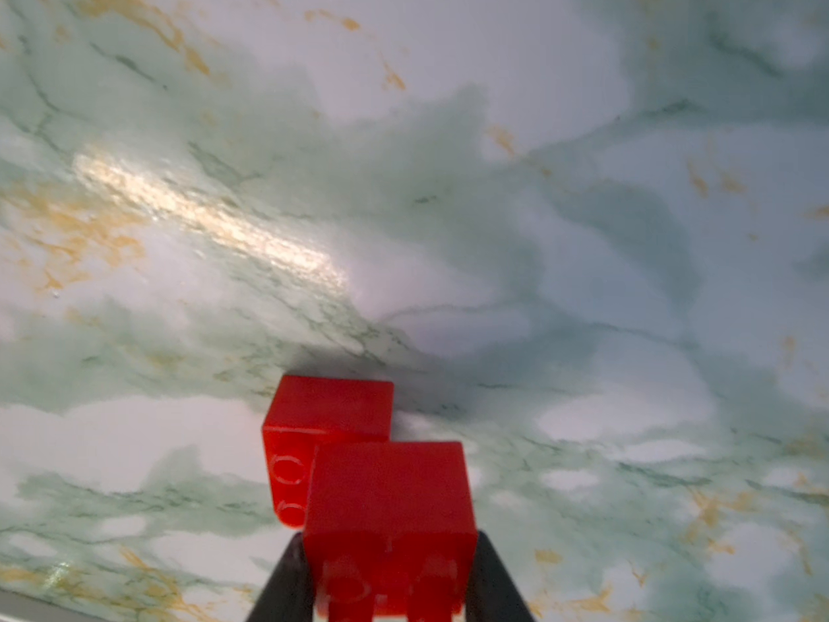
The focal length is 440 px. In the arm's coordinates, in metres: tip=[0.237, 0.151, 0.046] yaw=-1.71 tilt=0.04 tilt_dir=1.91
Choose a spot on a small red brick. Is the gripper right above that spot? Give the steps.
Small red brick: pixel (391, 514)
Spot straight below the gripper: (377, 558)
Offset right in the image ≈ 0.003 m
Offset up in the image ≈ 0.018 m
Image right, in the arm's axes = (cos(yaw), sin(yaw)) = (cos(-1.71), sin(-1.71)) = (-0.139, -0.990)
Image up, in the arm's axes = (-sin(yaw), cos(yaw)) = (0.990, -0.139)
Move = offset right × image right + offset up × image up = 0.003 × (-0.139, -0.990) + 0.018 × (0.990, -0.139) = (0.017, -0.005) m
Goal = tip + move = (0.237, 0.151) + (0.017, -0.005) = (0.254, 0.146) m
Distance to move = √(0.017² + (-0.005)²) = 0.018 m
Lined up (within 0.02 m)? 0.018 < 0.02, so yes
